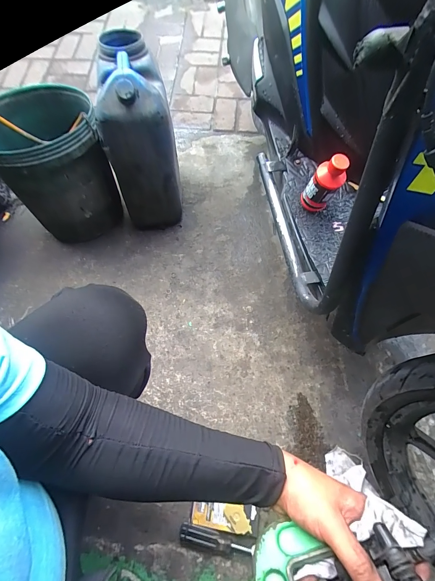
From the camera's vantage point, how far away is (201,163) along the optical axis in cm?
112.6

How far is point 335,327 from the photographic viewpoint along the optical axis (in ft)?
1.616

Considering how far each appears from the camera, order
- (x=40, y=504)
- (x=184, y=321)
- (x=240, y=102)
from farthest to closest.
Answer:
(x=240, y=102) > (x=184, y=321) > (x=40, y=504)

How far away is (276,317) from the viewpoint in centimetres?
77.1

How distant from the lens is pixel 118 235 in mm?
923

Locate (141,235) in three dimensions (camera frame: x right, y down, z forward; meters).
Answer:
(-0.260, -0.188, 0.952)

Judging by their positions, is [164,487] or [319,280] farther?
[319,280]

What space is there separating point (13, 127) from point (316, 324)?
1.006m

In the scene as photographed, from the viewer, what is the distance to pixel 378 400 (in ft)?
1.548

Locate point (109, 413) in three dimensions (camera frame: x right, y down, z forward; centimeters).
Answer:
(-11.6, 13.1, 29.9)

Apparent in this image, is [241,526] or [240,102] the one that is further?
[240,102]

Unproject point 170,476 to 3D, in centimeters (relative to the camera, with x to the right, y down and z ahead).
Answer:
(-4.9, 19.1, 28.8)

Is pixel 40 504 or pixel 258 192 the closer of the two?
pixel 40 504

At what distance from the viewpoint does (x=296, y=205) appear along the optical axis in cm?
58.9

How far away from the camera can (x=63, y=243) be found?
3.041 ft

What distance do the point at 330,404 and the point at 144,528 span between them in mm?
480

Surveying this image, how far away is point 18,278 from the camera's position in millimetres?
860

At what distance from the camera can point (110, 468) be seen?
28.2 centimetres

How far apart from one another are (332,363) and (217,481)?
50.5 centimetres

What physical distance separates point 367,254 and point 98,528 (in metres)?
0.719

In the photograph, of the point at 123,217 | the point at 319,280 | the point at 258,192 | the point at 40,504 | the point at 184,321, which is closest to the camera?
the point at 40,504

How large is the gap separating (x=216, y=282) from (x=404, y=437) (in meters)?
0.558

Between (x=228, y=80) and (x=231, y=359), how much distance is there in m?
1.432
